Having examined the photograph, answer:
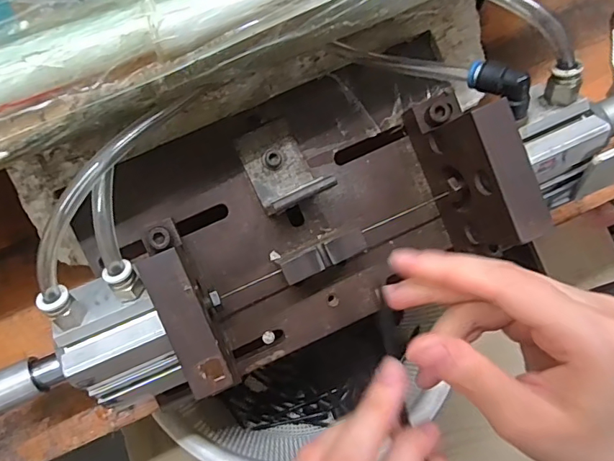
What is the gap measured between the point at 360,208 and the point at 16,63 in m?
0.20

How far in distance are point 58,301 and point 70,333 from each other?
0.063ft

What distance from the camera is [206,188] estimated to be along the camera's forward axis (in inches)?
11.09

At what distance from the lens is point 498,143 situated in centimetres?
23.9

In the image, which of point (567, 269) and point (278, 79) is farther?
point (567, 269)

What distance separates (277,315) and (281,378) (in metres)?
0.31

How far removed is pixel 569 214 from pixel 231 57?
0.27 metres

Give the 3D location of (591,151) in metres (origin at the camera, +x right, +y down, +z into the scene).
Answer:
(0.148, -0.040, 0.265)

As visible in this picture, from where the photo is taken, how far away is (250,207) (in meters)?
0.28

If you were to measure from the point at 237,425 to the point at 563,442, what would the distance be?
0.42 meters

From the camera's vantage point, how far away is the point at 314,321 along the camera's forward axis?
29.2cm

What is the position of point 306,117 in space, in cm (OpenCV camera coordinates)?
(-0.2, -6.8, 29.3)

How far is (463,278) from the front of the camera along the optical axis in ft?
0.65

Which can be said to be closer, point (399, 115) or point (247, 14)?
point (247, 14)

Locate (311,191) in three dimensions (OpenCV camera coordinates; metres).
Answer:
(0.001, -0.019, 0.241)

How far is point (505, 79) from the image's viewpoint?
0.797ft

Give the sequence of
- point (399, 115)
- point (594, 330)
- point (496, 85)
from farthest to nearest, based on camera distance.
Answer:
point (399, 115), point (496, 85), point (594, 330)

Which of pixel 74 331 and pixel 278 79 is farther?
pixel 278 79

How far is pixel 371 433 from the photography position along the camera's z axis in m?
0.18

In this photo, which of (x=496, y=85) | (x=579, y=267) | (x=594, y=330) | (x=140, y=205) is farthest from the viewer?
(x=579, y=267)

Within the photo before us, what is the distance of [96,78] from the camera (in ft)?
0.63

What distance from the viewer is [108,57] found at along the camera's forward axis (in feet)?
0.62

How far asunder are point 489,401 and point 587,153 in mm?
152
